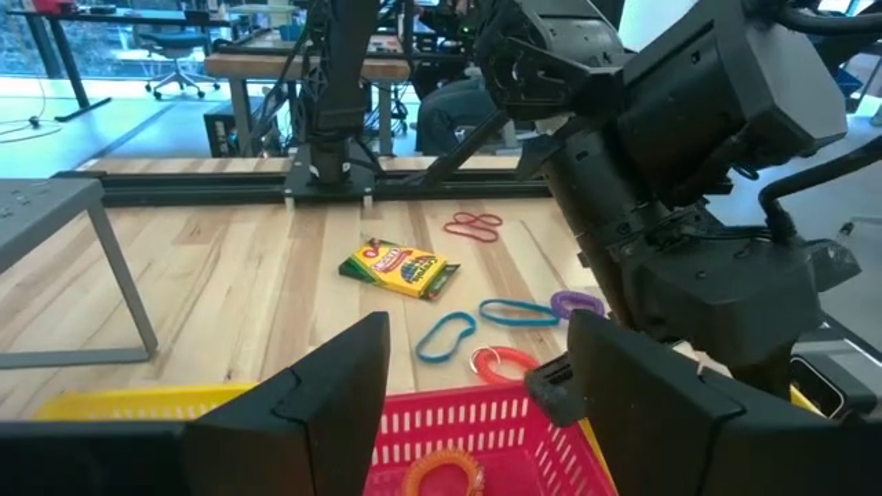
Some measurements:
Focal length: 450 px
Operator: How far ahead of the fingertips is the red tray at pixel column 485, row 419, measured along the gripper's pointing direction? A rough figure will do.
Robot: The red tray at pixel column 485, row 419: 14 centimeters.
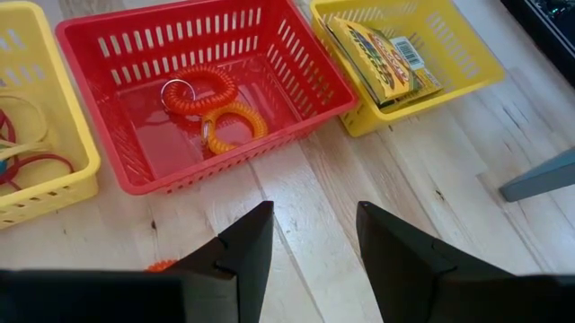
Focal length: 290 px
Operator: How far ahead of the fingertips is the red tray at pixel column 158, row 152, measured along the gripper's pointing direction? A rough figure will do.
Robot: The red tray at pixel column 158, row 152: 10 centimeters.
